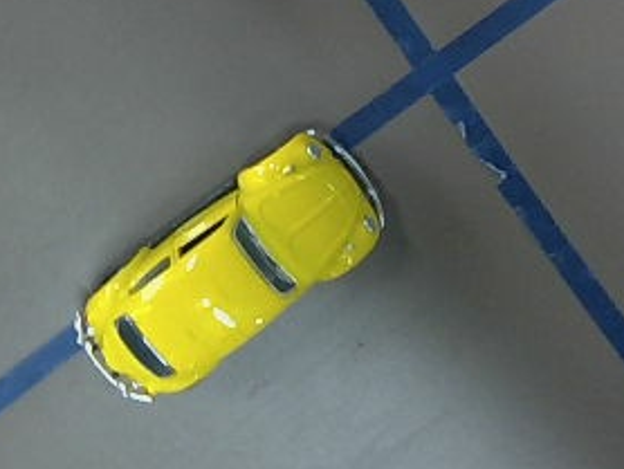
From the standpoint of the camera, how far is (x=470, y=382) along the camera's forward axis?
15.38 inches

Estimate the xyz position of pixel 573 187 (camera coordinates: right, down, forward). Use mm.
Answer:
(95, -17, 374)

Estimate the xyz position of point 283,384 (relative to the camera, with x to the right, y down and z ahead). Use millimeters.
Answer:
(-10, 55, 389)

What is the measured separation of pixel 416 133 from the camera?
1.206ft

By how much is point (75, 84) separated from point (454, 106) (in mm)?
133

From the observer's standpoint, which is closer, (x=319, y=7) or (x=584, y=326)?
(x=319, y=7)

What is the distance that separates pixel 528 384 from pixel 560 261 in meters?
0.049

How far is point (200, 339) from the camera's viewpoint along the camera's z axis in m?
0.341

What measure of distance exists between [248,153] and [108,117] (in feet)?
0.164

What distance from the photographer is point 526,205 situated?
0.375 meters

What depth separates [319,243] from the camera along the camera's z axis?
0.346 m

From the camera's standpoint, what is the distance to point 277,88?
363 millimetres

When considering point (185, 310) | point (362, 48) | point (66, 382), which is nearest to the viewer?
point (185, 310)

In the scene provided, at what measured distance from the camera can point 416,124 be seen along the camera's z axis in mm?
367

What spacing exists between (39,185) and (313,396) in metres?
0.125

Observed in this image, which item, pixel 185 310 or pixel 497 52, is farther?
pixel 497 52

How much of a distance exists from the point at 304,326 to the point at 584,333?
104 millimetres

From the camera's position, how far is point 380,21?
358 millimetres

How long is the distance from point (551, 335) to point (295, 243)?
0.109 m

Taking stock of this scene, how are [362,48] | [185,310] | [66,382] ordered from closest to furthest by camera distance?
1. [185,310]
2. [362,48]
3. [66,382]

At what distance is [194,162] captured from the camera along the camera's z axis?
36.8 centimetres

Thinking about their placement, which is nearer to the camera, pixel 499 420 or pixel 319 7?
pixel 319 7

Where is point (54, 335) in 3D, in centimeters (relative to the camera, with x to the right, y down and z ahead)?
(-9.3, 3.6, 38.2)
